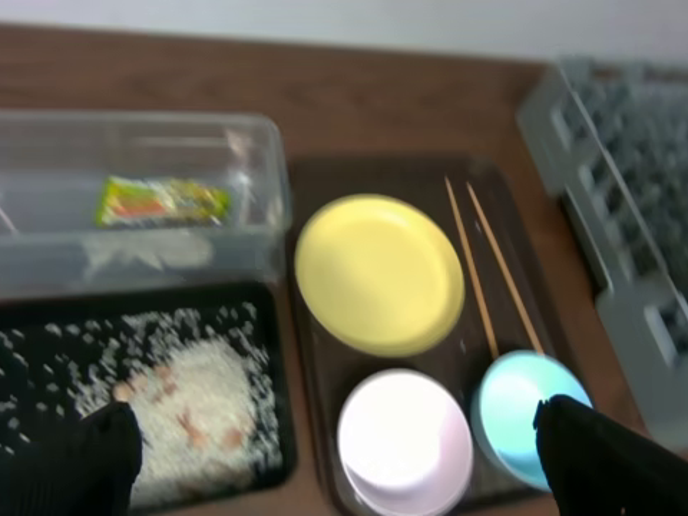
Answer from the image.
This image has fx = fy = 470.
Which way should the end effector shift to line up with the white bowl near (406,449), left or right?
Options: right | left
right
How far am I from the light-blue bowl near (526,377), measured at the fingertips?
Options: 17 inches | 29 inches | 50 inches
17 inches
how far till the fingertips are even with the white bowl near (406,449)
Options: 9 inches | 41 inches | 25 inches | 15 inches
9 inches
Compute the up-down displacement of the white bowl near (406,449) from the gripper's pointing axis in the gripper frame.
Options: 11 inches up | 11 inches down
11 inches down
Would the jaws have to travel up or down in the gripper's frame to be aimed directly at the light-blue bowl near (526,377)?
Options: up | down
down
